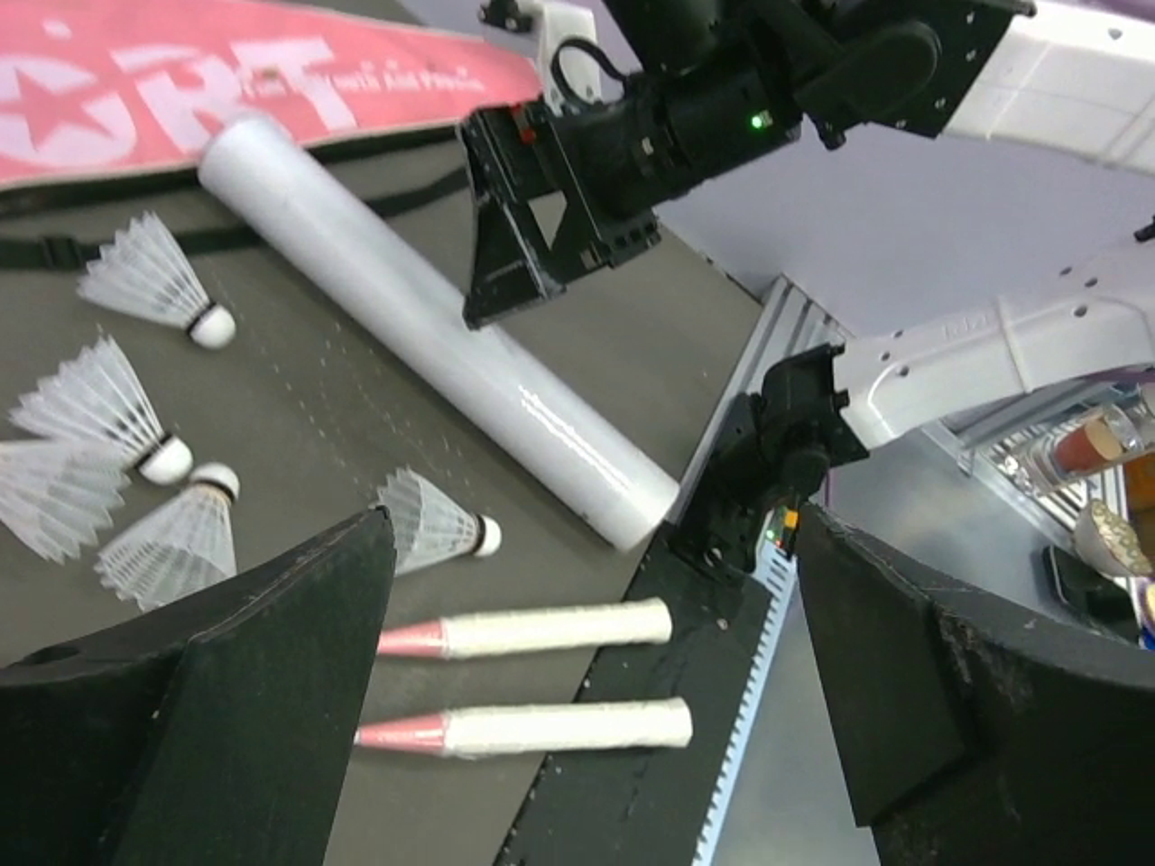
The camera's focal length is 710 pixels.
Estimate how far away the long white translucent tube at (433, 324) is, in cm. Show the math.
Physical span: about 38.8 cm
Edges: (219, 136), (658, 522)
Span in the image = sqrt((658 - 219)^2 + (522 - 136)^2) = 585 px
Depth = focal length * physical span / span in the image = 710 * 38.8 / 585 = 47.1 cm
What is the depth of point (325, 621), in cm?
11.2
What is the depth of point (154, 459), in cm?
38.3
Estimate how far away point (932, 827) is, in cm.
8.8
